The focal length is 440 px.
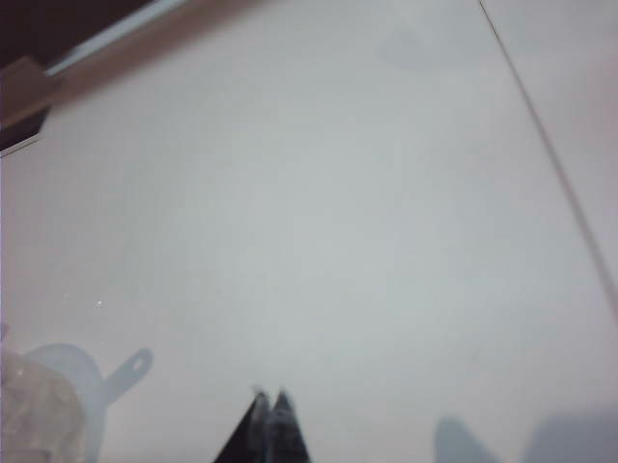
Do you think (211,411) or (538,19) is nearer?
(211,411)

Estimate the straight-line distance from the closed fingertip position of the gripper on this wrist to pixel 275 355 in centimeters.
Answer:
16.2

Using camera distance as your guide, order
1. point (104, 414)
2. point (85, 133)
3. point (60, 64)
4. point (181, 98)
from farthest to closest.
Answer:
point (60, 64), point (85, 133), point (181, 98), point (104, 414)

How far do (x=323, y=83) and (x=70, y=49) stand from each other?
0.433m

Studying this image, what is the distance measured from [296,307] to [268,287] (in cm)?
2.7

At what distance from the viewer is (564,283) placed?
0.690ft

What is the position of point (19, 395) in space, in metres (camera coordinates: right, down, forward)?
(-0.204, 0.115, 0.304)

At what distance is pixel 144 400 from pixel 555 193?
268 mm

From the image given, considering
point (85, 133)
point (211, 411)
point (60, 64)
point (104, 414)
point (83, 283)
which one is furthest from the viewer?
point (60, 64)

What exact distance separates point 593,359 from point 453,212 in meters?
0.100

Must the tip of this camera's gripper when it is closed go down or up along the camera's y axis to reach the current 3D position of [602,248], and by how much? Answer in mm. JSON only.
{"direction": "up", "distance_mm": 28}

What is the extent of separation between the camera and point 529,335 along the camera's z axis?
8.08 inches

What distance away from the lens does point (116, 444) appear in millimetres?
264

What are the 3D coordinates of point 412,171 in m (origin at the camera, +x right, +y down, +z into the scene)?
(0.063, -0.038, 0.281)

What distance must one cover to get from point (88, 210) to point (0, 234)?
0.129 meters

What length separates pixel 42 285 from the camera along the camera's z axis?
15.20 inches

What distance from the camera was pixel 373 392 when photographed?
0.724ft

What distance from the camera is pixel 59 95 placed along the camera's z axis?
2.019 ft

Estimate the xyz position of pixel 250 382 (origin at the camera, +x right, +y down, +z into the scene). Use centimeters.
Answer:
(-3.6, 8.7, 25.1)

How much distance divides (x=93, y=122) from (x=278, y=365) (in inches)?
16.31

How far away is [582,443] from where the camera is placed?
0.177m

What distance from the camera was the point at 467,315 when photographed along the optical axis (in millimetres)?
221

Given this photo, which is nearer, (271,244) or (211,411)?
(211,411)

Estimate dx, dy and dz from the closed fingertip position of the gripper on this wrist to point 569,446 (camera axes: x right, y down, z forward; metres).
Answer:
(0.112, 0.050, 0.082)

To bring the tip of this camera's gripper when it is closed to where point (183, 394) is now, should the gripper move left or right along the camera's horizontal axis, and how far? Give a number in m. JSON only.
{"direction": "left", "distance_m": 0.069}

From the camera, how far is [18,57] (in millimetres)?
605

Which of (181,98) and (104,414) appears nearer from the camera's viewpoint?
(104,414)
